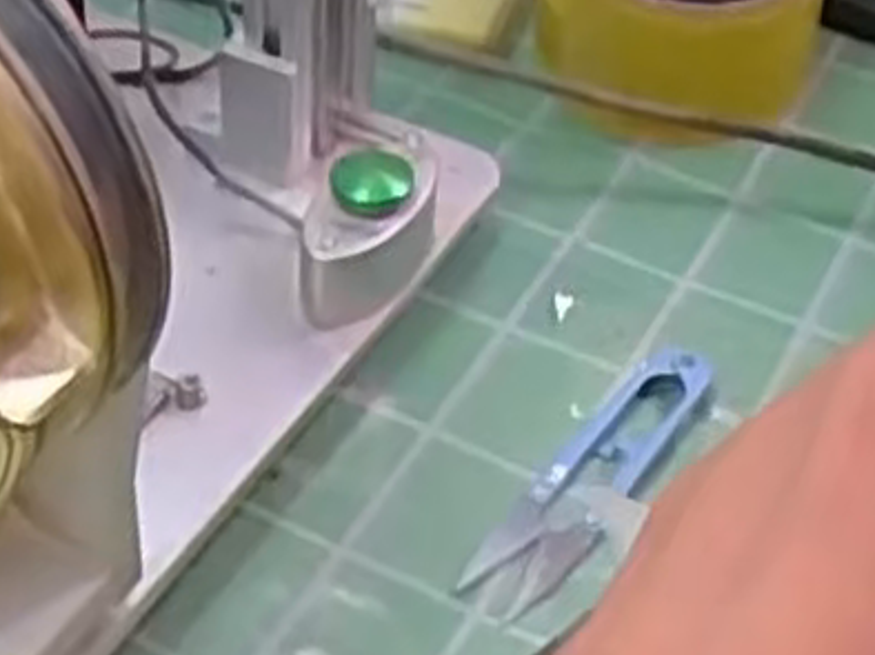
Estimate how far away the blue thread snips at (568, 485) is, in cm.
43.5
